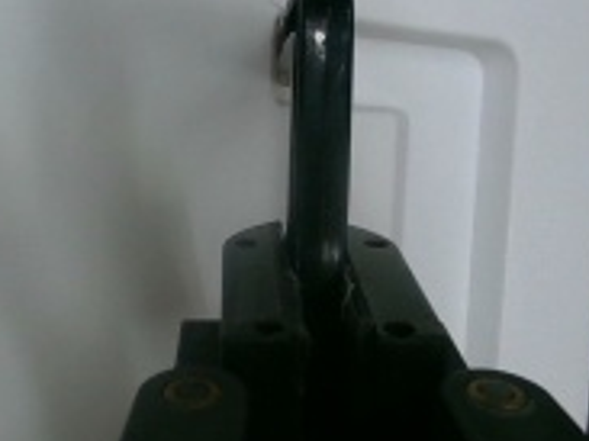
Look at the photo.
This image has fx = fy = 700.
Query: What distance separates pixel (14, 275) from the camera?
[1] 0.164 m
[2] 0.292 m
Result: 1
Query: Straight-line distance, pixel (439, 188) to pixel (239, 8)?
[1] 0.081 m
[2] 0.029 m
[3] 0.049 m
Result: 1
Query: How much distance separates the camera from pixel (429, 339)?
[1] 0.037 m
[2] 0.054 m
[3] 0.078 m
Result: 3
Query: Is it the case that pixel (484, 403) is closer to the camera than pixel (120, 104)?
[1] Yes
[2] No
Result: 1
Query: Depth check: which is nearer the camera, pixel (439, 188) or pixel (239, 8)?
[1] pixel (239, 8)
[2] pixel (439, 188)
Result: 1
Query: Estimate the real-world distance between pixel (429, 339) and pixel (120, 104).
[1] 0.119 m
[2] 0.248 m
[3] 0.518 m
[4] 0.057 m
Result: 1
